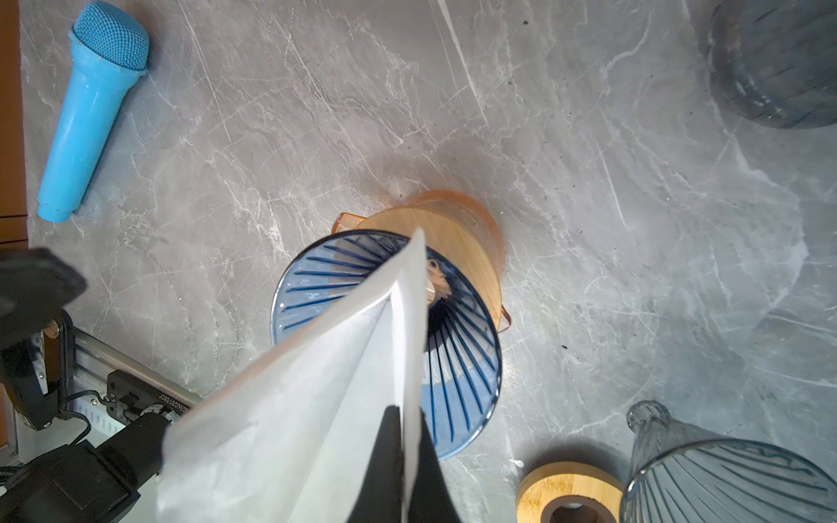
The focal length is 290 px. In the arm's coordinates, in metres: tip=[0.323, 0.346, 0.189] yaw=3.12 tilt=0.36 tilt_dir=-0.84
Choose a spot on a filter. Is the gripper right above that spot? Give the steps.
Filter: pixel (463, 364)
Where the gripper would land: (453, 271)
Offset right in the image ≈ 0.017 m
Offset up in the image ≈ -0.003 m
Image right, in the arm's axes = (cos(yaw), sin(yaw)) = (cos(3.12), sin(3.12)) = (-1.000, 0.022)
Image up, in the arm's axes = (-sin(yaw), cos(yaw)) = (-0.022, -1.000)
Move = offset right × image right + offset up × image up = 0.017 × (-1.000, 0.022) + (-0.003) × (-0.022, -1.000) = (-0.017, 0.003) m
Target = tip + move = (0.323, 0.346) + (-0.017, 0.003) = (0.306, 0.349) m
Length of the move = √((-0.017)² + 0.003²) = 0.017 m
Lined up (within 0.02 m)? 0.017 < 0.02, so yes
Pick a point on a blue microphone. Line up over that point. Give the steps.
Blue microphone: pixel (109, 39)
Where the gripper would land: (453, 271)
Offset right in the image ≈ -0.287 m
Offset up in the image ≈ 0.181 m
Image right, in the arm's axes = (cos(yaw), sin(yaw)) = (cos(3.12), sin(3.12)) = (-1.000, 0.022)
Image up, in the arm's axes = (-sin(yaw), cos(yaw)) = (-0.022, -1.000)
Move = offset right × image right + offset up × image up = -0.287 × (-1.000, 0.022) + 0.181 × (-0.022, -1.000) = (0.283, -0.187) m
Target = tip + move = (0.323, 0.346) + (0.283, -0.187) = (0.606, 0.159) m
Length of the move = √(0.283² + (-0.187)²) = 0.339 m
Already lined up (within 0.02 m)? 0.339 ≥ 0.02, so no
